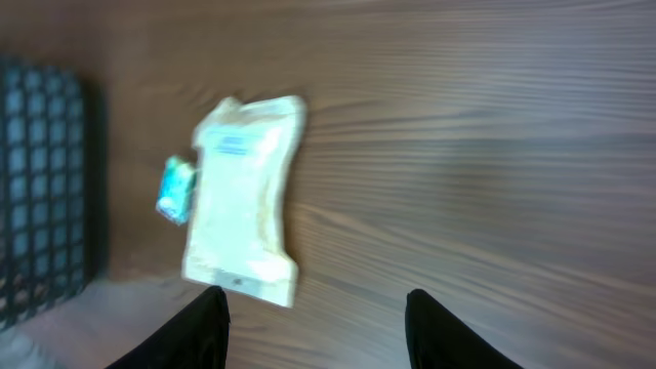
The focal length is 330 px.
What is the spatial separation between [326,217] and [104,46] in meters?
0.442

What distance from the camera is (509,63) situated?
27.3 cm

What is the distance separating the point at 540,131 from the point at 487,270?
12.6 centimetres

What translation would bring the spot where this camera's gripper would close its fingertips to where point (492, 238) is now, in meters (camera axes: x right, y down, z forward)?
(0.147, 0.014, 0.196)

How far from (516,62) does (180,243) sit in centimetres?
44.8

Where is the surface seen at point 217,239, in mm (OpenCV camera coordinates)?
(-127, 66, 393)

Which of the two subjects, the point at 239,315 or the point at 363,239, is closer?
the point at 363,239

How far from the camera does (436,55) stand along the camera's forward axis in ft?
0.977

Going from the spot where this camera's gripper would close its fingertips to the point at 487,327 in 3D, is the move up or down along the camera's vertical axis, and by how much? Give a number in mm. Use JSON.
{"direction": "down", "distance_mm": 96}

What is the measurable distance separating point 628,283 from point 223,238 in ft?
1.232

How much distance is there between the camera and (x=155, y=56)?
455 millimetres

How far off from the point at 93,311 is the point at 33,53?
47.3 cm

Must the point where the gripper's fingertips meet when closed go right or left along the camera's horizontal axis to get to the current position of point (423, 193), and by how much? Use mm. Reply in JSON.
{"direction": "right", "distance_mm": 93}

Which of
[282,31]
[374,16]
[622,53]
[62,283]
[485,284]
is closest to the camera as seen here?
[622,53]

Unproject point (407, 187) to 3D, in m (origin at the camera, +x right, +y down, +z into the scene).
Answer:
(0.079, 0.004, 0.319)

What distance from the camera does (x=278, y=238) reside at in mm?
356

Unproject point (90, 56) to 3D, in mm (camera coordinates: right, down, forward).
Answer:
(-370, -199, 519)

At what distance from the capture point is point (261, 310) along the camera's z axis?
0.412 m

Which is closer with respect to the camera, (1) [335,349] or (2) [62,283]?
(1) [335,349]

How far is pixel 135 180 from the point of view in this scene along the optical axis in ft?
1.630

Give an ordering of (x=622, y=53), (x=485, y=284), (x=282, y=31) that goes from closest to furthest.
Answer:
(x=622, y=53), (x=485, y=284), (x=282, y=31)

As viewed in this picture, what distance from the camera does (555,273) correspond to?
0.892 ft

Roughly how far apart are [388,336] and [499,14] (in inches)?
12.41

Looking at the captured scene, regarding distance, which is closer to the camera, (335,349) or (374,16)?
(374,16)

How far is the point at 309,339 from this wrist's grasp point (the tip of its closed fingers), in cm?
32.5

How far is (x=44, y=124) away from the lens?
1.413 ft

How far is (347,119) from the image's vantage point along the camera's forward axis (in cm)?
34.0
